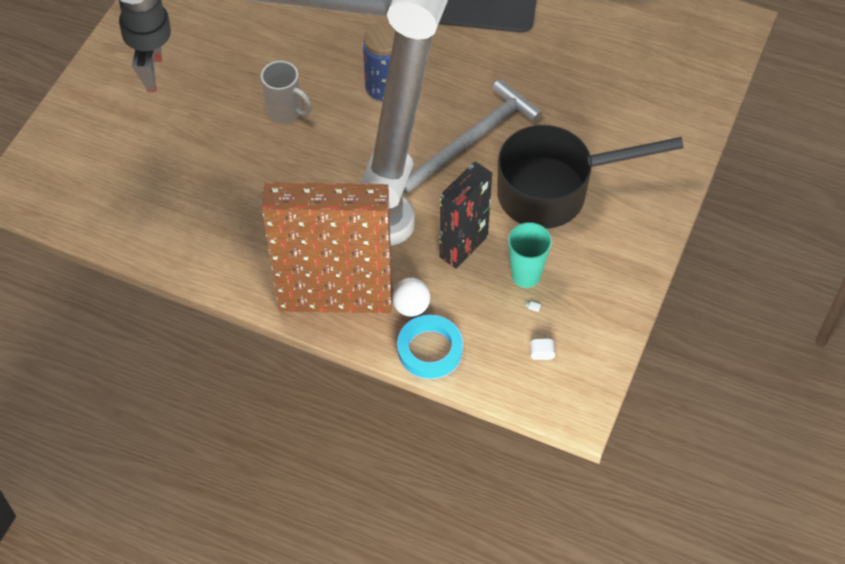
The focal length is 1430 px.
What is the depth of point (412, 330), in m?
2.479
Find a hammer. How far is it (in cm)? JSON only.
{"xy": [476, 132], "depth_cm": 270.9}
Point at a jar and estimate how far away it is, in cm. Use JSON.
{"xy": [377, 57], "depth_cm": 267.1}
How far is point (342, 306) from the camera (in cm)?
250.6
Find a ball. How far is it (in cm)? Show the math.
Pixel: (410, 297)
Edges: (397, 283), (423, 309)
Span in the image = √((423 - 397)² + (309 - 283)²) = 37 px
Actual span ≈ 6.4 cm
Depth = focal length × actual span / span in the image = 1430 × 6.4 / 37 = 247.4 cm
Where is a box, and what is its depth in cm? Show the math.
Pixel: (329, 246)
Edges: (268, 247), (390, 247)
Span in the image = 390 - 268 = 122 px
Actual span ≈ 20.0 cm
Depth = focal length × actual span / span in the image = 1430 × 20.0 / 122 = 234.4 cm
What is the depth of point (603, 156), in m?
2.585
